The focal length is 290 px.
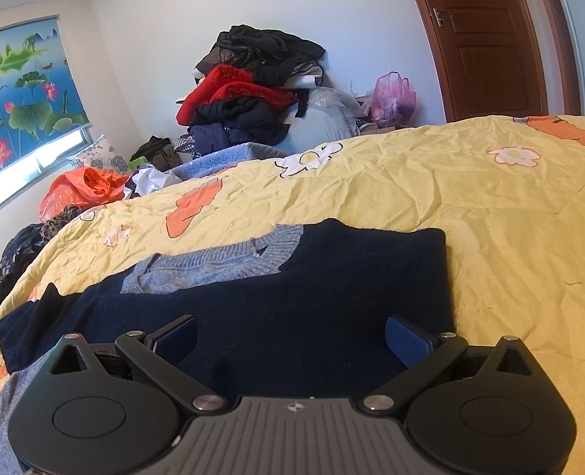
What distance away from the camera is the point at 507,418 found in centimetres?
4.0

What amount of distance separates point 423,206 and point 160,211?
41.0 centimetres

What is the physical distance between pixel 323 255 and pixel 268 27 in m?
2.15

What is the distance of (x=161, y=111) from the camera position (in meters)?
2.26

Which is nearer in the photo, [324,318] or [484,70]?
[324,318]

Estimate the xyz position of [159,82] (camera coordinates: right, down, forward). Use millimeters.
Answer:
(-1169, -1378, 2105)

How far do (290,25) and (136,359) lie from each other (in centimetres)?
220.8

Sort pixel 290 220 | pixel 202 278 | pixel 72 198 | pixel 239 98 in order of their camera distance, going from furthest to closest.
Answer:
1. pixel 239 98
2. pixel 72 198
3. pixel 290 220
4. pixel 202 278

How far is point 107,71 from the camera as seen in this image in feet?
6.70

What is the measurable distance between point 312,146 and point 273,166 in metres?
1.13

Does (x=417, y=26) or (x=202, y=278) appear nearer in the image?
(x=202, y=278)

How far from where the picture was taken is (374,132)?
5.123ft

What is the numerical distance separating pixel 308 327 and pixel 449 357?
8.0cm

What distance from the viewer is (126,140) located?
2.29 m

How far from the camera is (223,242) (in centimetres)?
29.2

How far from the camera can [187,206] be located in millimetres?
431

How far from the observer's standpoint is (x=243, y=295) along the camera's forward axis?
0.19m

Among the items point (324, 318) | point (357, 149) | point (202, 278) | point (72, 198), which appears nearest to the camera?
point (324, 318)

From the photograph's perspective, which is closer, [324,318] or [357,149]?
[324,318]

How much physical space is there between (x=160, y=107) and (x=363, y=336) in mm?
2735

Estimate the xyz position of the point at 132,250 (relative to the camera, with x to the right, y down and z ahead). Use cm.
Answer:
(-22.0, 1.6, 35.8)

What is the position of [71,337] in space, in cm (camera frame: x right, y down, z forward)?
(-7.3, 3.2, 7.1)

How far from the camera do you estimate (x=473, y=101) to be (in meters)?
1.55
